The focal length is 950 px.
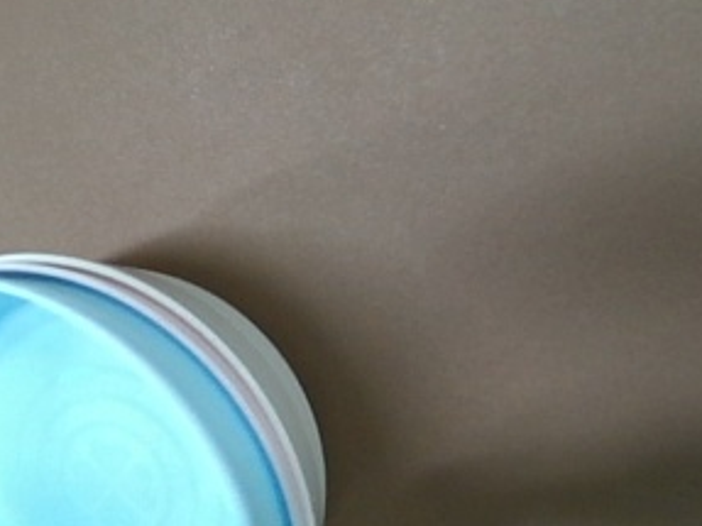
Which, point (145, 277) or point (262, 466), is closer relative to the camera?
point (262, 466)

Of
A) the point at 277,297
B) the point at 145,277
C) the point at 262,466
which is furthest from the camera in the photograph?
the point at 277,297

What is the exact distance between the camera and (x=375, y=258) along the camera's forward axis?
0.22 meters

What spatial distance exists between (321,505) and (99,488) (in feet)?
0.18

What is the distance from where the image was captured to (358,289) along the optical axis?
0.22 m

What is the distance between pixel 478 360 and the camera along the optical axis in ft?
0.71

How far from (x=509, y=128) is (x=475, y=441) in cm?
7.1

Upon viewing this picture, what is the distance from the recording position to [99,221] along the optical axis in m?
0.23

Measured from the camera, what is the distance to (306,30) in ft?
0.70

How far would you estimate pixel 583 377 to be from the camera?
21.1cm

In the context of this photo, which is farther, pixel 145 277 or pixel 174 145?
pixel 174 145

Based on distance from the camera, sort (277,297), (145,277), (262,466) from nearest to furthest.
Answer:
(262,466) < (145,277) < (277,297)

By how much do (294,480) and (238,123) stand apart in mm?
86

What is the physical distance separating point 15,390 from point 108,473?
30mm

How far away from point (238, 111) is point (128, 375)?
6.7cm

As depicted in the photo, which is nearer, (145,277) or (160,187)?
(145,277)

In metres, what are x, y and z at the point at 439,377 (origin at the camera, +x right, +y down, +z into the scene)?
(0.020, 0.026, 0.219)

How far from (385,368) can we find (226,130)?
0.07m

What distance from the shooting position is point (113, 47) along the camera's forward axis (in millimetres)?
226

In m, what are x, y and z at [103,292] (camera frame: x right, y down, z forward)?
(-0.048, 0.006, 0.180)

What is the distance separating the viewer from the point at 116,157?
23.0 cm

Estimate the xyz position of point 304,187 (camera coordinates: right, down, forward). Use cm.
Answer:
(-1.1, -1.8, 22.0)

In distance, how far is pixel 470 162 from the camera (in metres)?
0.21
